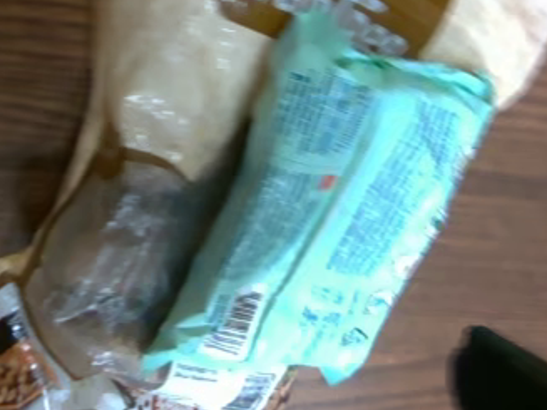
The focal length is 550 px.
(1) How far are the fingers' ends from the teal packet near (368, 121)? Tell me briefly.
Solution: The distance from the fingertips to the teal packet near (368, 121) is 8.4 centimetres.
